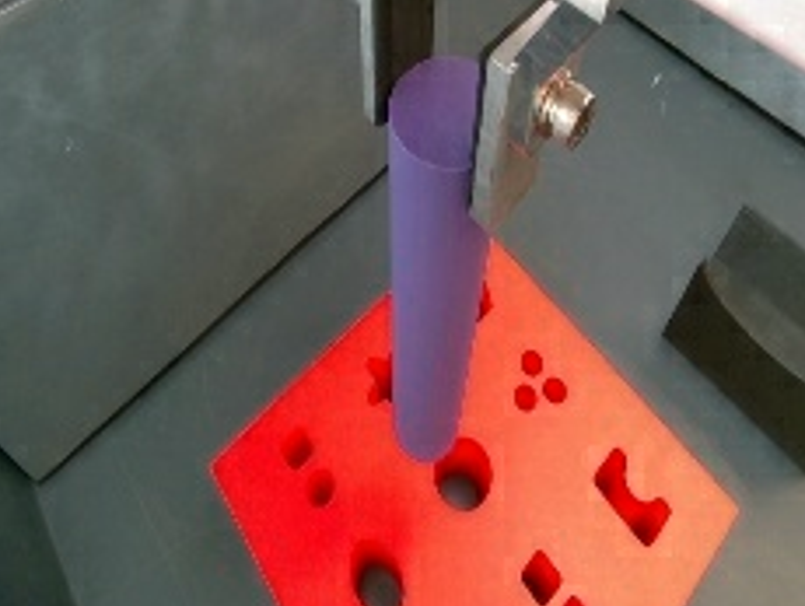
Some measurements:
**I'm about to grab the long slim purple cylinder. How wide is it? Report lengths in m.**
0.031

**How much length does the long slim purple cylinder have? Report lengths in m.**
0.145

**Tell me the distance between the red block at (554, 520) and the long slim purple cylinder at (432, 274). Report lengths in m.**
0.205

